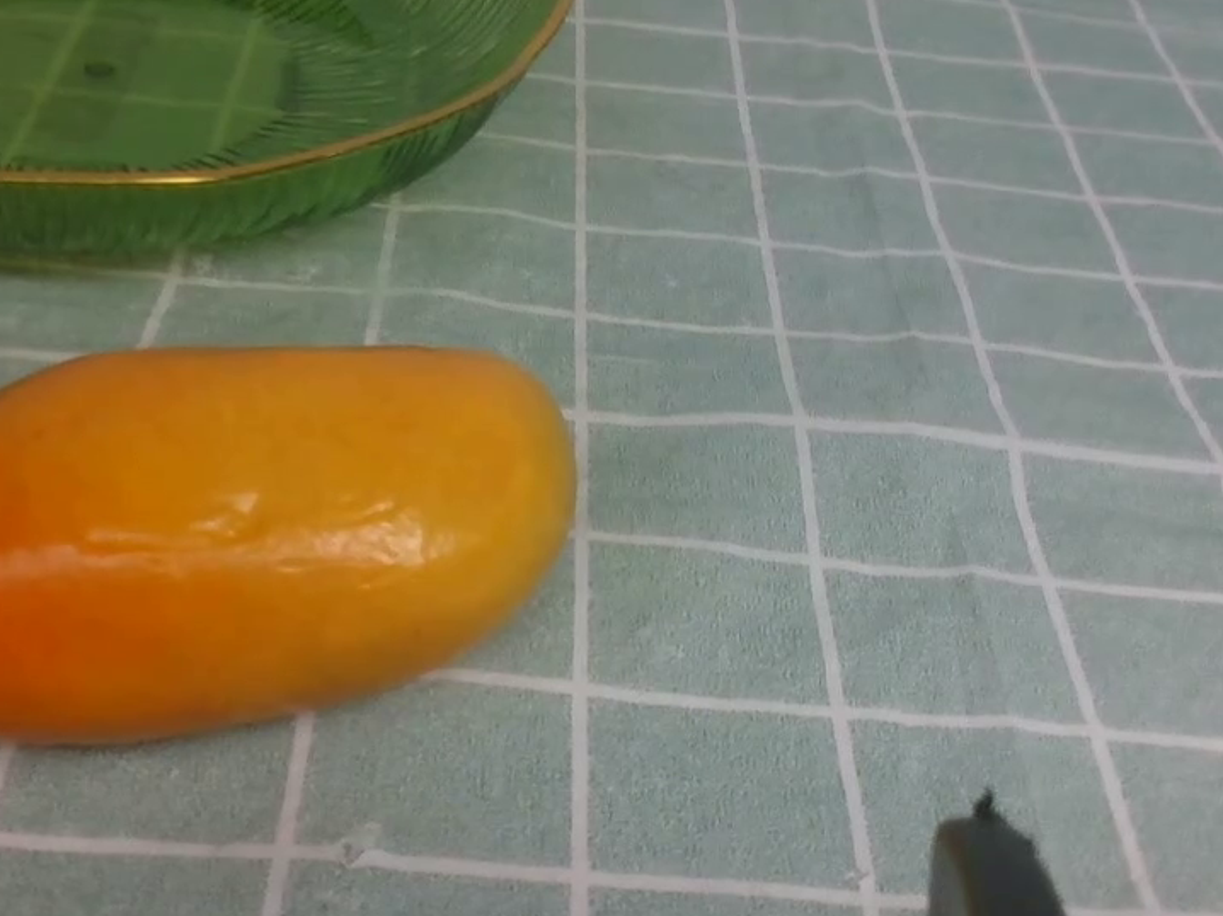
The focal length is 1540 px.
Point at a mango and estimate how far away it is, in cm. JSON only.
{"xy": [200, 537], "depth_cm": 23.4}
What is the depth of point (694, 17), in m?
0.494
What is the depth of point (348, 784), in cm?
25.9
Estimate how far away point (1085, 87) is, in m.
0.481
